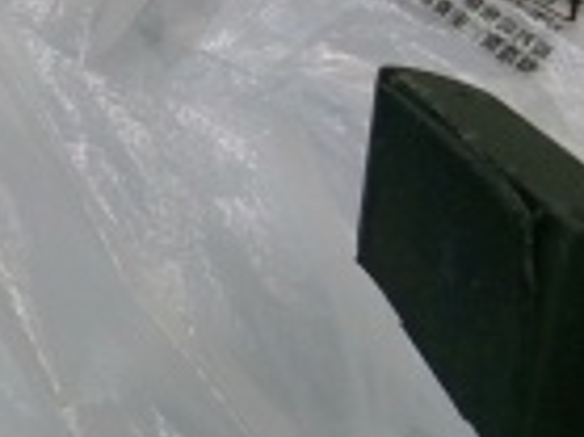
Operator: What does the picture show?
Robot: A blurry close-up of shiny, translucent pale plastic, with a dark, blocky object at the right and some dark printing at the top.
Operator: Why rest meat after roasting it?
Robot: Resting lets the juices settle back through the meat, so less runs out when it's carved.
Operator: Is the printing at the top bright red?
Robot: No, it's dark, nearly black.
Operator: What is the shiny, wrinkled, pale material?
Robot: Plastic sheeting or wrap
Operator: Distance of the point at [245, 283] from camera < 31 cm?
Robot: Yes
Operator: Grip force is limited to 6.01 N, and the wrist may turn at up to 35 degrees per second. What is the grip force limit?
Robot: The grip force is limited to 6.01 N.
